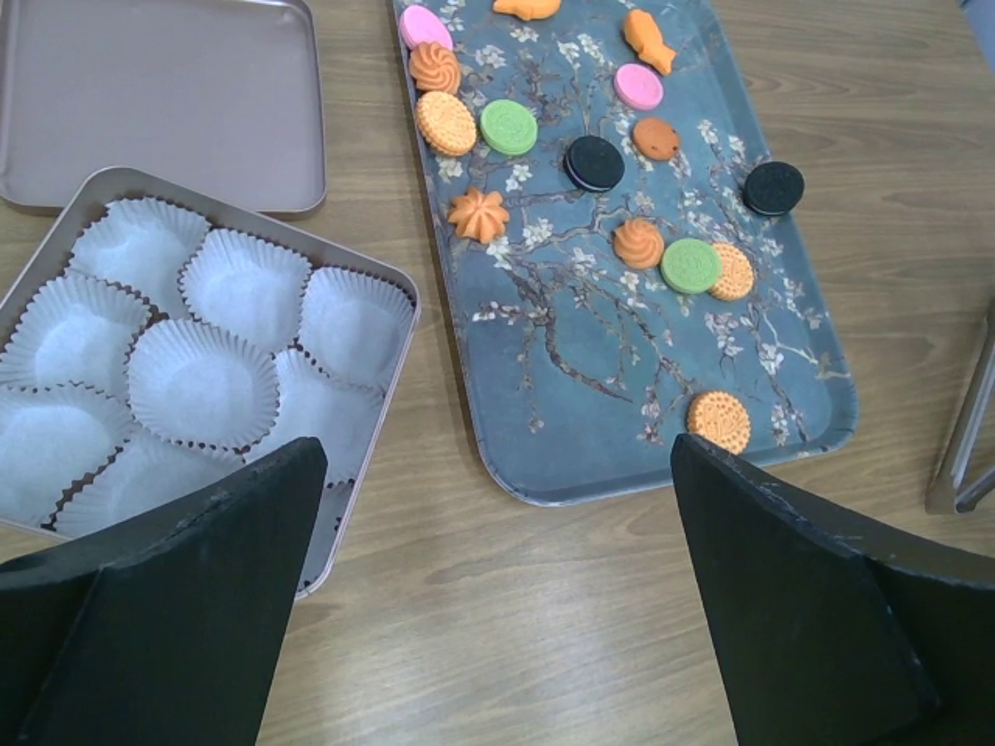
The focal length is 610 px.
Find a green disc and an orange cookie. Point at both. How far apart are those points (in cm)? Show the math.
Green disc: pixel (509, 128), depth ≈ 45.1 cm
Orange cookie: pixel (717, 415), depth ≈ 42.8 cm
Gap across the image ≈ 25.8 cm
Depth gap = 45.1 - 42.8 = 2.3 cm
Straight-line distance = sqrt(gap across the image^2 + depth gap^2) = sqrt(25.8^2 + 2.3^2) = 25.9 cm
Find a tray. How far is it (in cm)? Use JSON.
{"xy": [585, 358], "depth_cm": 42.3}
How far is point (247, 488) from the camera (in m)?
0.110
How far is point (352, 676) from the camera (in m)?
0.328
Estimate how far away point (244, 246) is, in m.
0.349
